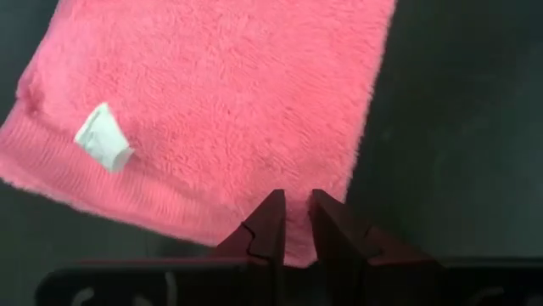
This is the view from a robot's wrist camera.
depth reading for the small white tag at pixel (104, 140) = 116 mm
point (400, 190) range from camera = 125 mm
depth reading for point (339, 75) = 128 mm
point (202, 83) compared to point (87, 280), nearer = Point (87, 280)
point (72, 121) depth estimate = 125 mm
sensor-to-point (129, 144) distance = 120 mm
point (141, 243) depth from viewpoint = 120 mm
